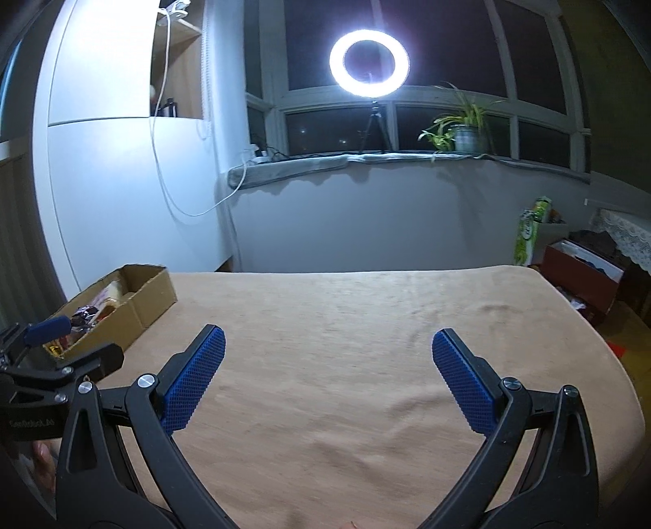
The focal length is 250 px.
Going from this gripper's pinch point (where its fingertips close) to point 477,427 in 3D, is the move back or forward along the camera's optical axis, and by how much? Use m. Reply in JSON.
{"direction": "back", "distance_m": 0.071}

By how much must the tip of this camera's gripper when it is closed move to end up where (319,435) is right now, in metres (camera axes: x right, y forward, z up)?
(-0.006, 0.050, -0.112)

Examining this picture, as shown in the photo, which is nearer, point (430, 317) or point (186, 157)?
point (430, 317)

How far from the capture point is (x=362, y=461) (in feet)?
0.498

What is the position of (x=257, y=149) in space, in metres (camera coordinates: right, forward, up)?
(-0.331, 1.123, 0.549)

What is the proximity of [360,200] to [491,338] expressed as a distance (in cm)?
61.9

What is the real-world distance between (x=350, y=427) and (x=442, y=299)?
0.236 metres

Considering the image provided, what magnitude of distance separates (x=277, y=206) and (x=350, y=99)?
86.6 cm

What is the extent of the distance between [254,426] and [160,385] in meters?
0.167

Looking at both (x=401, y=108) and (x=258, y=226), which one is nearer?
(x=258, y=226)

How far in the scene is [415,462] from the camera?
5.63 inches

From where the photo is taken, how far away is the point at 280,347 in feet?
0.933

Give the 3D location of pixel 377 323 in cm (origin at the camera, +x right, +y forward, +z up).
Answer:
(6.8, 31.5, -8.0)

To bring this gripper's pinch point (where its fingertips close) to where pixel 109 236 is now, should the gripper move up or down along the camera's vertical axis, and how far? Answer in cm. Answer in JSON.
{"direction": "up", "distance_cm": 8.9}

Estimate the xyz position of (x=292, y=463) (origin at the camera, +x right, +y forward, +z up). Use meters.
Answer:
(-0.026, 0.154, -0.163)

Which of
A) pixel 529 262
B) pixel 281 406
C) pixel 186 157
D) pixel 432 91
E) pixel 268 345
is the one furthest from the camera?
pixel 432 91

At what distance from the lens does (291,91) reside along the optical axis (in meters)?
1.212

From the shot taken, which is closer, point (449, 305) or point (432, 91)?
point (449, 305)

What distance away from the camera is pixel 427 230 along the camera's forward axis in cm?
80.3

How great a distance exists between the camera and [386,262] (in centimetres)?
86.6

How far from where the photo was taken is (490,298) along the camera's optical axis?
326 millimetres

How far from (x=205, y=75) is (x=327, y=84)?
2.462 ft

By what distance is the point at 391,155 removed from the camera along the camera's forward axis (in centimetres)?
72.0

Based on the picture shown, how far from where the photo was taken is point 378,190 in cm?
76.7

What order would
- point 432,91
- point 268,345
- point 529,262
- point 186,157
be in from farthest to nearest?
point 432,91 → point 529,262 → point 186,157 → point 268,345

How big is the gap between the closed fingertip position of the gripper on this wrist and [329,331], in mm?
188

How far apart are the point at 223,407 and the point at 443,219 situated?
0.814 meters
